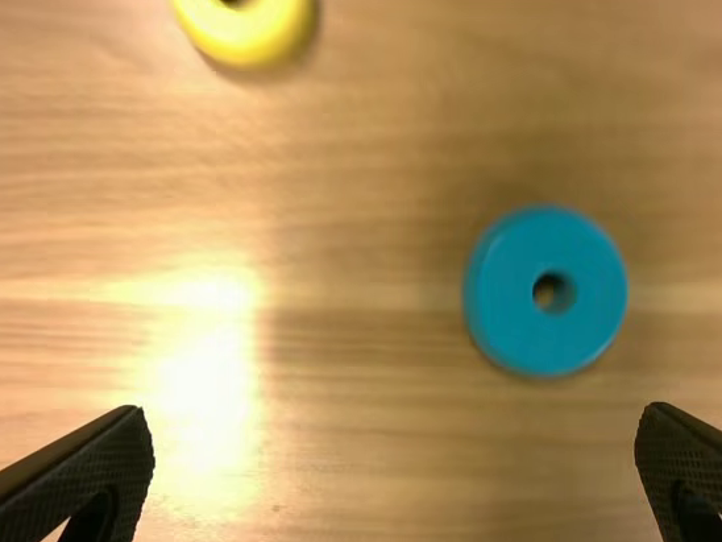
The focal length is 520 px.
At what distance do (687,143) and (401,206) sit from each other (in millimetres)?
122

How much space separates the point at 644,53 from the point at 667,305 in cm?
10.3

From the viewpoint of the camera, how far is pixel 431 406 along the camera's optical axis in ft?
0.663

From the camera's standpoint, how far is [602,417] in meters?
0.205

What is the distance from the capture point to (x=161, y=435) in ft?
0.650

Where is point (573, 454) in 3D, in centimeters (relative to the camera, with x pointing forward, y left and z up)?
(20.5, -8.6, -7.4)

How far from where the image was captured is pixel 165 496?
0.654 feet

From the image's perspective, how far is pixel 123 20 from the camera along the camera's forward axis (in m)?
0.191

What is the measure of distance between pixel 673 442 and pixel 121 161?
0.630 ft

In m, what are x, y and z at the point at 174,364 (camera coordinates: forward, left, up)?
(0.197, 0.070, -0.035)

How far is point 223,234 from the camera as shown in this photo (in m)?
0.196

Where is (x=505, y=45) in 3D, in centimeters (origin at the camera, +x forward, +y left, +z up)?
(19.7, -5.7, 8.9)

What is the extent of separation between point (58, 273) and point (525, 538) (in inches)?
8.17

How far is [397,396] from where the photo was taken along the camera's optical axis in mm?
201

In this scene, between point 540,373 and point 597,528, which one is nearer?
point 540,373

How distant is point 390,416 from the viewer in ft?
0.661

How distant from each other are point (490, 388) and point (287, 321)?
0.275 ft

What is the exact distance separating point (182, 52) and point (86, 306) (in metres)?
0.101

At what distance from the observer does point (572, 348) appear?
0.183m
